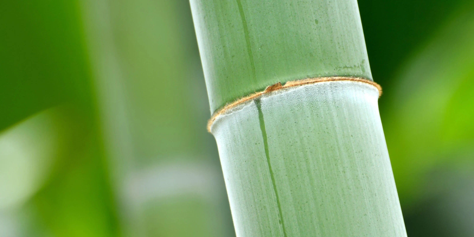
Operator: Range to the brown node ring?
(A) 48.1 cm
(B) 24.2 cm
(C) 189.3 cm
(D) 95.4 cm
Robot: B
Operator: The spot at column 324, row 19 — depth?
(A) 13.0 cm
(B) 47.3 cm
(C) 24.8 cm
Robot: C
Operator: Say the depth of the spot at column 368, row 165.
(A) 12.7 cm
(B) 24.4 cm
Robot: B
